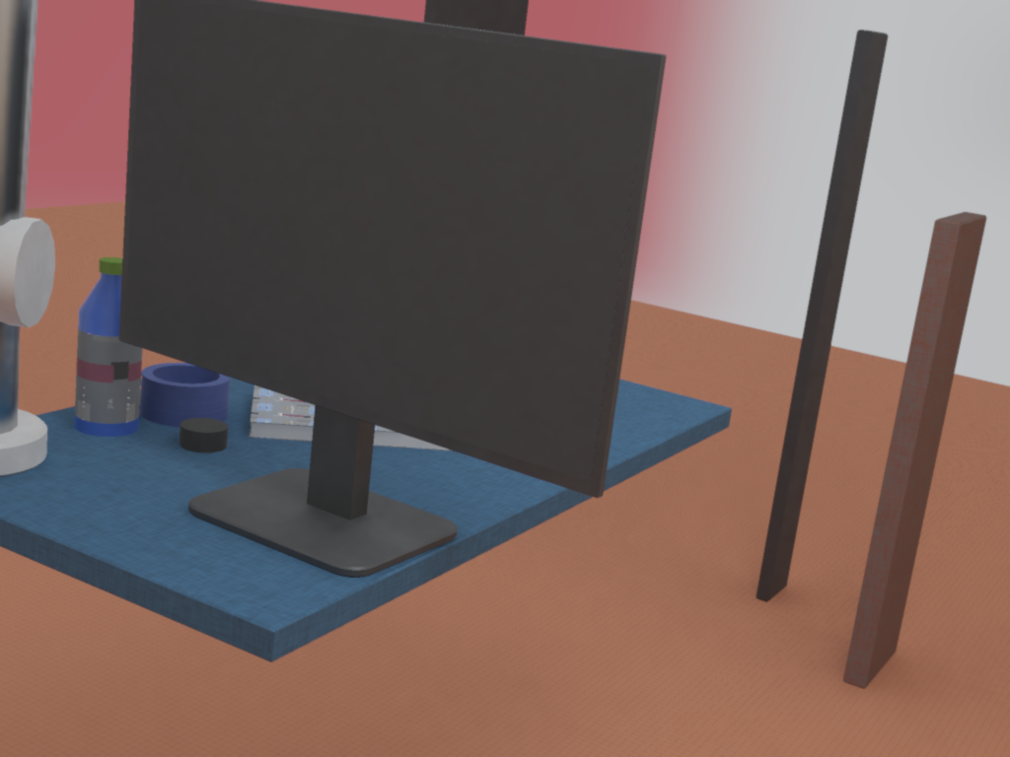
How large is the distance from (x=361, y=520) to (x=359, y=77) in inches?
16.26

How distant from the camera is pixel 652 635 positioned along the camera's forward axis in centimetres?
291.5

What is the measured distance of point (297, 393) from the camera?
51.34 inches

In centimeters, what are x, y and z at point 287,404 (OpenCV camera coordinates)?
(-25.5, 3.1, 160.9)

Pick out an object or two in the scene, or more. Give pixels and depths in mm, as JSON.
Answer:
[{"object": "cap", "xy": [203, 435], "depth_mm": 1463}]

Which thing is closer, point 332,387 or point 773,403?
point 332,387

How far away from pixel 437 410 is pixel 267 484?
0.25m

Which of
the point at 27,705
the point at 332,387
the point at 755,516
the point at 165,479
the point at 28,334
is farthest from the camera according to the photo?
the point at 28,334

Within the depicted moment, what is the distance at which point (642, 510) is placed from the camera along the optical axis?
3.66 metres

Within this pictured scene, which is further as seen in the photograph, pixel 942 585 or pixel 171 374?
pixel 942 585

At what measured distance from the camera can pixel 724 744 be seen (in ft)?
8.21

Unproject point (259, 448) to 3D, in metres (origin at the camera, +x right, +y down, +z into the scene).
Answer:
(-0.268, 0.077, 1.503)

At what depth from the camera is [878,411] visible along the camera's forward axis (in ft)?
16.29

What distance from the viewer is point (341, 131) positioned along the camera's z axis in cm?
122.4

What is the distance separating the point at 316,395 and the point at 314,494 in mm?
102

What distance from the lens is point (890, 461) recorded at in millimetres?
2677

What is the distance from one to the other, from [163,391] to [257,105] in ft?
1.32

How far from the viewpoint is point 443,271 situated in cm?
118.6
